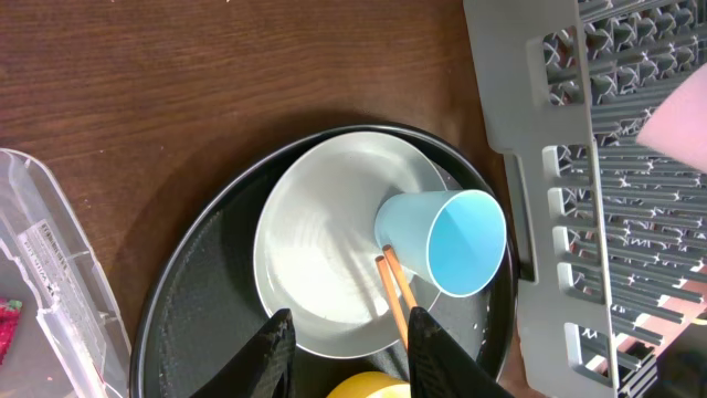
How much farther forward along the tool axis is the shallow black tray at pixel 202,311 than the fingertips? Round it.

approx. 13 centimeters

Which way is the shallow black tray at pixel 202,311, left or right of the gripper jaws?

left

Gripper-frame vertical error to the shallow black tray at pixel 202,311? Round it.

down by 11 centimeters

